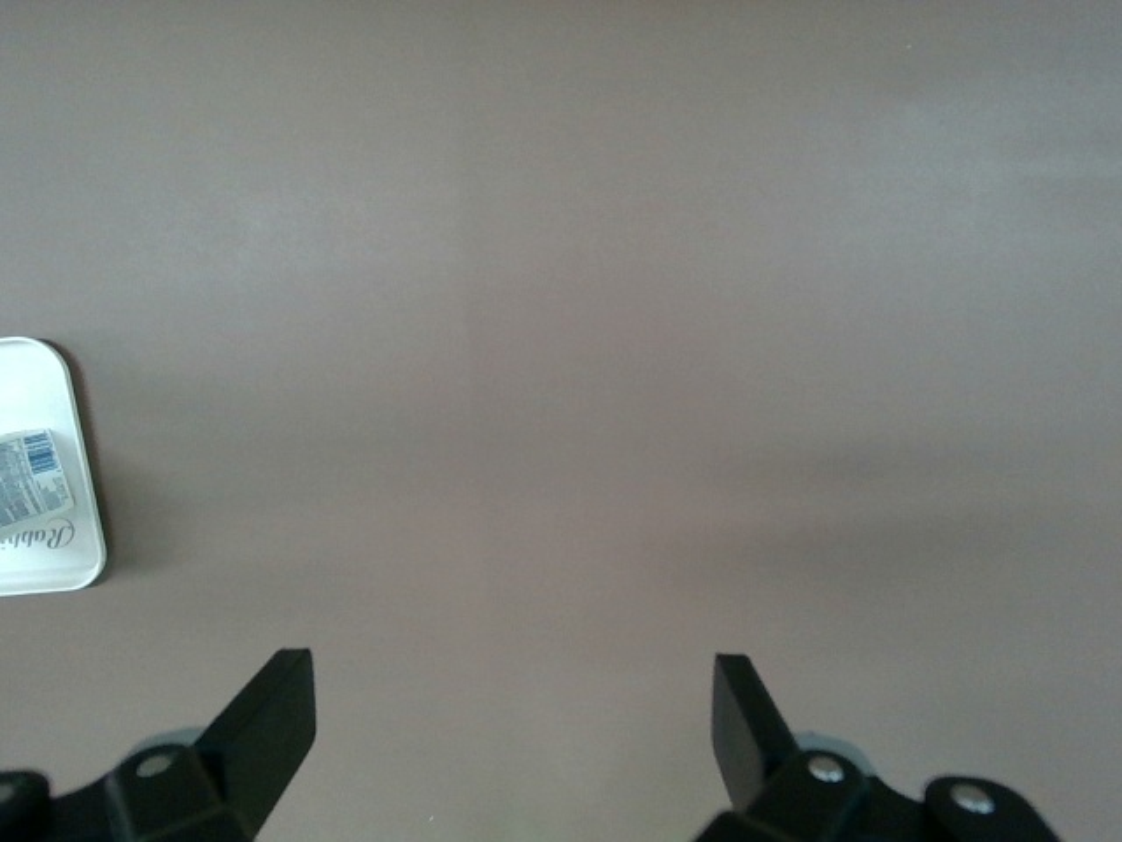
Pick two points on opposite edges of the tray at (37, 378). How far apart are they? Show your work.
Real size: about 21.8 cm
Edge pixels: (53, 346), (53, 592)
Size in the image = 592 - 346 = 246 px
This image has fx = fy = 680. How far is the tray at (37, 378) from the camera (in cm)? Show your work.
Distance from the camera = focal length * real size / size in the image = 680 * 21.8 / 246 = 60.3 cm
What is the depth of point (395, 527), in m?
0.593
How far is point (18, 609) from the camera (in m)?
0.607
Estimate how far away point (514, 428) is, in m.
0.578
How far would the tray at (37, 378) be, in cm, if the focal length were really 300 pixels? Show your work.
Distance from the camera = focal length * real size / size in the image = 300 * 21.8 / 246 = 26.6 cm
